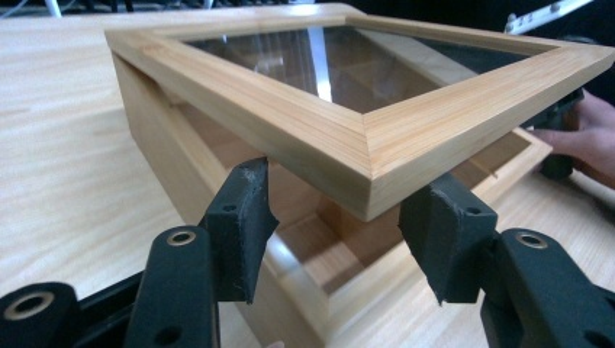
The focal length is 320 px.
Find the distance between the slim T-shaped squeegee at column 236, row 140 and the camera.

I can't see the slim T-shaped squeegee here.

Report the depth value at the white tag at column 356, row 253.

I can't see the white tag here.

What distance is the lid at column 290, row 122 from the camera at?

Its depth is about 3.5 in.

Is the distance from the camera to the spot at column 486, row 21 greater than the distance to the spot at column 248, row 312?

yes

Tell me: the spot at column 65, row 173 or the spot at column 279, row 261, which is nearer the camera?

It's the spot at column 279, row 261.

